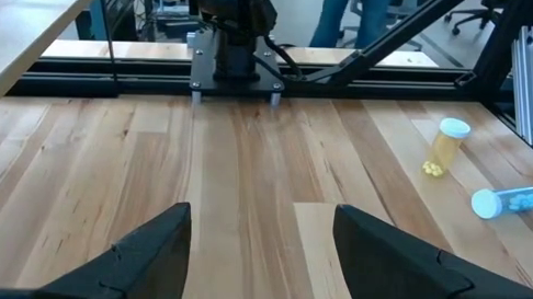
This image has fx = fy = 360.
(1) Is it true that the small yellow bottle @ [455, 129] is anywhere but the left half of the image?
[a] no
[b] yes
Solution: b
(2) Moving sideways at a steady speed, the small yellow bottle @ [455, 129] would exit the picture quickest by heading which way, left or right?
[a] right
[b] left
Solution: a
